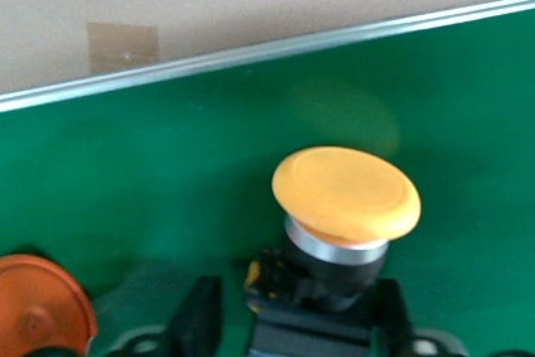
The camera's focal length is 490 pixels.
**Question:** Edge to edge, how wide is the orange-capped button at <350, 196>? Report lengths in centimetres.
**Answer:** 3.9 centimeters

